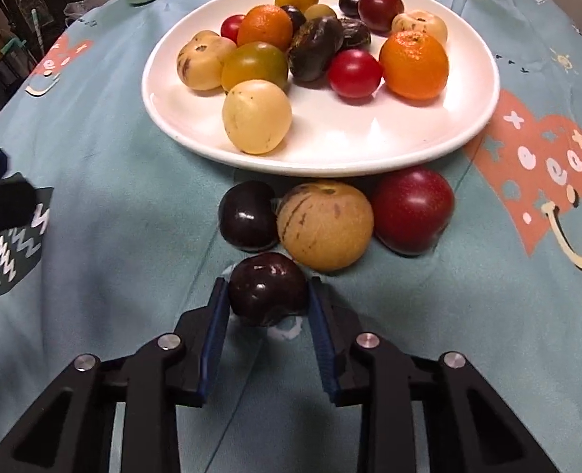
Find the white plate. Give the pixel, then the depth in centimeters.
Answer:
[321, 153], 15.1 centimeters

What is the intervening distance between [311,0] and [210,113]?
144mm

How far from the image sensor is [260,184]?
13.8cm

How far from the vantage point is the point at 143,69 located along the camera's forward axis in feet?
0.724

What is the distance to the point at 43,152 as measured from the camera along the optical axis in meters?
0.198

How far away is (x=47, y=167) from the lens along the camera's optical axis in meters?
0.188

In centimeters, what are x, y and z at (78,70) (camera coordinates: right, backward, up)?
(-26.4, -25.1, 20.4)

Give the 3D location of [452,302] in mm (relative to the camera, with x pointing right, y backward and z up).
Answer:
(78, -123, -33)

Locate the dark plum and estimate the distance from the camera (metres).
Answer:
[268,287], 0.112 metres

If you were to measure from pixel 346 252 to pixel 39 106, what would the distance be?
388 mm

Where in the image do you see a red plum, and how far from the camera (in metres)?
(412, 208), 0.111 metres

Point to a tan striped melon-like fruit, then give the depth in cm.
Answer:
(325,225), 11.0 cm

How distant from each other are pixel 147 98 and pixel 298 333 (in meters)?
0.158

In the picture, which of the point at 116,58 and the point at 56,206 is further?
the point at 116,58

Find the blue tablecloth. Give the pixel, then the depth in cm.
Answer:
[121, 167], 17.6 cm

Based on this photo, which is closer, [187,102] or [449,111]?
[449,111]

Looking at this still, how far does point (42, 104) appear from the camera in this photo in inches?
9.29

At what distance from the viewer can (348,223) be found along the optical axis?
0.111 meters

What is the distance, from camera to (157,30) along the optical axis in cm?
25.0

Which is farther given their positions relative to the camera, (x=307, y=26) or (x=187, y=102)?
(x=187, y=102)

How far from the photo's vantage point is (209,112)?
173mm

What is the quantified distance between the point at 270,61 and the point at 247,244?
10.3cm
